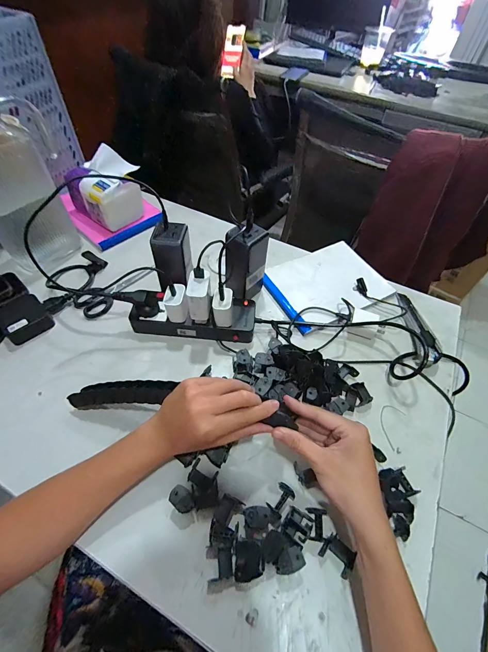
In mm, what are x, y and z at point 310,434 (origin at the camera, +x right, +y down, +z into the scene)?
(79, 128, 356)

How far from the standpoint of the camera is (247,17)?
1555mm

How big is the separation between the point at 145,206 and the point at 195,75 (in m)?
0.490

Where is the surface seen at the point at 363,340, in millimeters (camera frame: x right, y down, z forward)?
(207, 26, 523)

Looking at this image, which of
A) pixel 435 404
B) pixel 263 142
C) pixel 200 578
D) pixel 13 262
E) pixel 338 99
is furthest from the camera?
pixel 338 99

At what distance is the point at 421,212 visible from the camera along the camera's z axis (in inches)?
26.63

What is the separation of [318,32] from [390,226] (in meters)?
1.595

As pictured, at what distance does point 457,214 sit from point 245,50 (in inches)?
40.41

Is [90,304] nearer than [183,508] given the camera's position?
No

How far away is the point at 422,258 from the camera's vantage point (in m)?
0.724

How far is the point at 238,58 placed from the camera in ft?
3.769

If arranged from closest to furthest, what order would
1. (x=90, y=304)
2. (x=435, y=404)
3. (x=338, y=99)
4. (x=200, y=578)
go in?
(x=200, y=578)
(x=435, y=404)
(x=90, y=304)
(x=338, y=99)

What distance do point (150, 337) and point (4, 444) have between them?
237 mm

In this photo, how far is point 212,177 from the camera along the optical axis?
1.013 m

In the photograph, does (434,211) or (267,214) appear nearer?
(434,211)

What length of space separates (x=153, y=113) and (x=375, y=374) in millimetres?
990

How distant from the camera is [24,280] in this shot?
1.937ft

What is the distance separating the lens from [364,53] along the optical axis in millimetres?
1443

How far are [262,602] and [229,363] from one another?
288 millimetres

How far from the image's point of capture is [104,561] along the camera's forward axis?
1.069ft

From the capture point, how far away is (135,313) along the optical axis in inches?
19.27

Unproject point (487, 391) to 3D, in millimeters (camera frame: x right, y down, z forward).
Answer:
(1175, 315, 1454)

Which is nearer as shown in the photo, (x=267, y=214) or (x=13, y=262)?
(x=13, y=262)
